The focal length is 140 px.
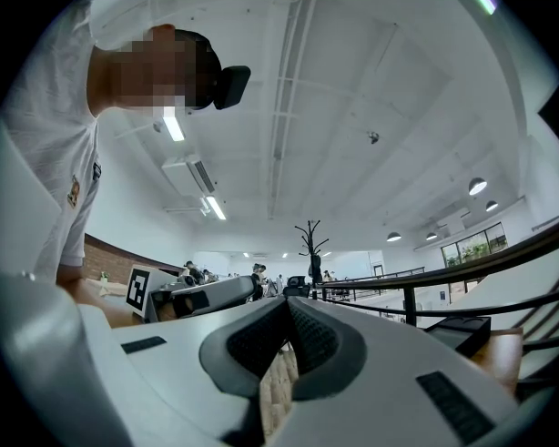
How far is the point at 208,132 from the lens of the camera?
250.1 centimetres

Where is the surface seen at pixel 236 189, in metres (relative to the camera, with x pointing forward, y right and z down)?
(4.311, -1.405, -1.097)

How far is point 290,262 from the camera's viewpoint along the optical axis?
6.401 meters

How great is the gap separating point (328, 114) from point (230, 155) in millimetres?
2397

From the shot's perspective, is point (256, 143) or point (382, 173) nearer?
point (256, 143)

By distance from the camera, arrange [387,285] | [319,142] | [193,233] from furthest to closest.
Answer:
[193,233] > [319,142] > [387,285]

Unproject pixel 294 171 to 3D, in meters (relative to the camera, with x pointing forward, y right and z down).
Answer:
(3.817, 0.426, -1.502)

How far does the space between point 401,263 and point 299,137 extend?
7.601 m

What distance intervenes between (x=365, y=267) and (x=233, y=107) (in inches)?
312.76

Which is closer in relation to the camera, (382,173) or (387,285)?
(387,285)

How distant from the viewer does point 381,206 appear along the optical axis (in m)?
5.086

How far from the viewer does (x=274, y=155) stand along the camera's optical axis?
3.175 meters

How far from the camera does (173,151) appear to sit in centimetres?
270.7

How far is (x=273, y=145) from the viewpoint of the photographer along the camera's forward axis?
281.5 cm

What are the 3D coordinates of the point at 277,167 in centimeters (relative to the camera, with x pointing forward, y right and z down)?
(355.3, -6.7, -149.4)

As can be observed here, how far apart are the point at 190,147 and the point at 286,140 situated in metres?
2.240

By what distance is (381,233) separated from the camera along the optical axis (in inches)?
234.00

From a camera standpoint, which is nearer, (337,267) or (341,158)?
(341,158)

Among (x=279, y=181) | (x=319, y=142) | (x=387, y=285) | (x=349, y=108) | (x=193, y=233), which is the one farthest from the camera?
(x=193, y=233)

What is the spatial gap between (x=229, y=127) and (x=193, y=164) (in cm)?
105.8

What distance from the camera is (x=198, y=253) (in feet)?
19.540

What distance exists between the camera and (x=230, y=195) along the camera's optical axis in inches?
179.08

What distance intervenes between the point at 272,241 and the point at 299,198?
7.191ft
